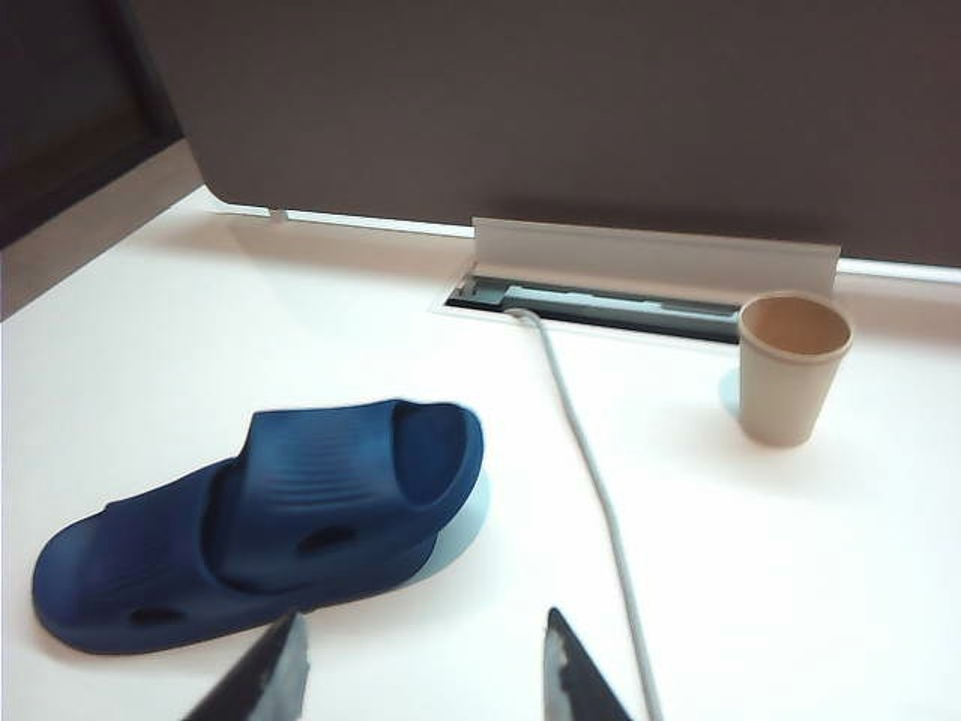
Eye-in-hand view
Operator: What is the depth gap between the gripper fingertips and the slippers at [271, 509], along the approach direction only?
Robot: Estimated 234 mm.
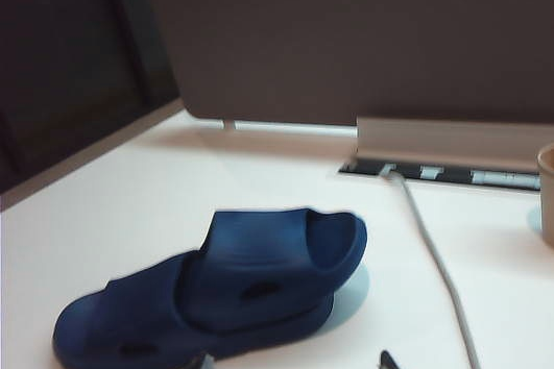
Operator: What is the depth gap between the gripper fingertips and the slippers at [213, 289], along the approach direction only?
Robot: Estimated 241 mm.
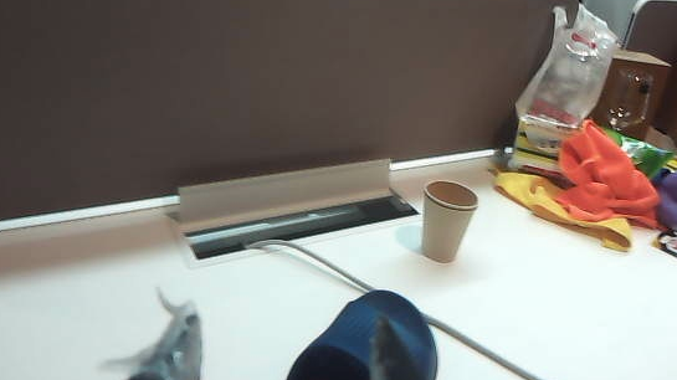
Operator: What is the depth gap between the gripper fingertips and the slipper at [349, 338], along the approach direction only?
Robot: Estimated 277 mm.
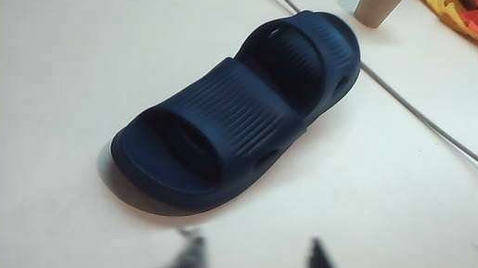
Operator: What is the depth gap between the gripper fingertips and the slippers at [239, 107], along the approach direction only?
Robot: Estimated 264 mm.
